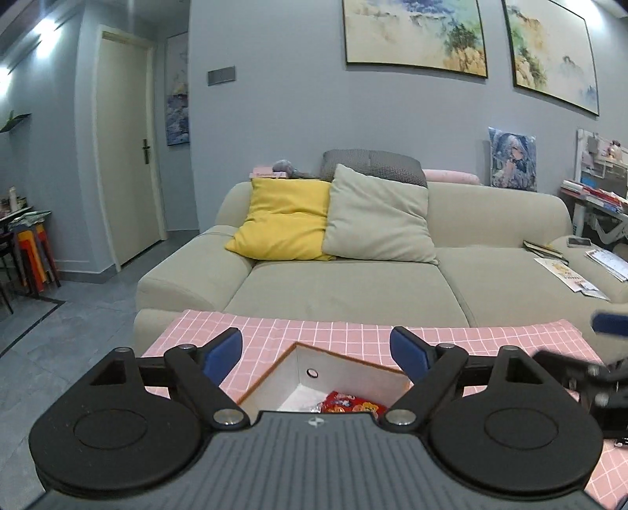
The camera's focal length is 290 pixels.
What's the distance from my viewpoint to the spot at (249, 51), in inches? About 46.7 in
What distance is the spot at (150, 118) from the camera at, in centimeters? About 214.3 cm
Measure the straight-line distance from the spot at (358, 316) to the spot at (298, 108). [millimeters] About 1076 mm
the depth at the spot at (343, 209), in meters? About 1.075 m
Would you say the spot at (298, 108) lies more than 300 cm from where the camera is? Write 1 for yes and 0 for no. 0
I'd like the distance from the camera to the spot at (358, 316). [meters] About 0.748 m
